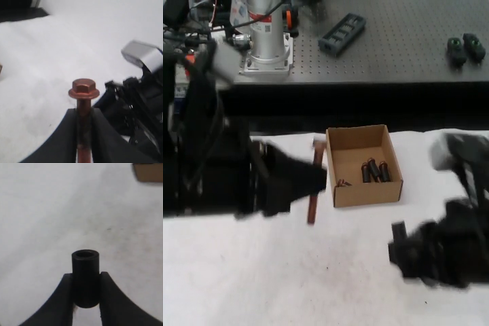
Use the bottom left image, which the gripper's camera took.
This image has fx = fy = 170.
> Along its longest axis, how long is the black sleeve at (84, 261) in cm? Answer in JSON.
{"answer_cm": 3.9}
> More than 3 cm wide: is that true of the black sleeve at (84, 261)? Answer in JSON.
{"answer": false}
